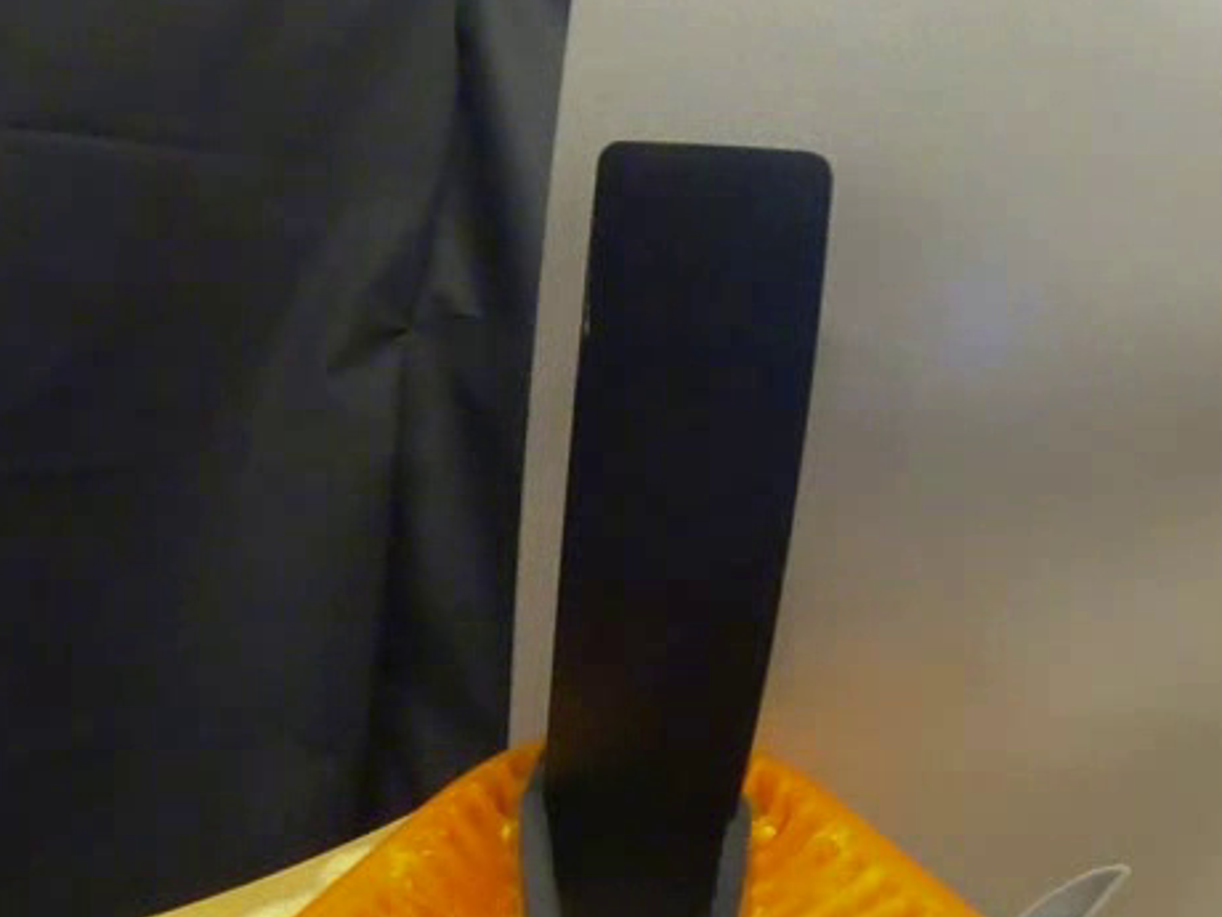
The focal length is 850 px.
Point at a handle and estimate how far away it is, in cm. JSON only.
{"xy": [684, 506], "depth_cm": 12.6}
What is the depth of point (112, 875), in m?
0.561
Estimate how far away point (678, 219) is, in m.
0.126
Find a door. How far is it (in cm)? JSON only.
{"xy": [1183, 506], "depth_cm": 13.4}
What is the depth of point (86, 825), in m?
0.553
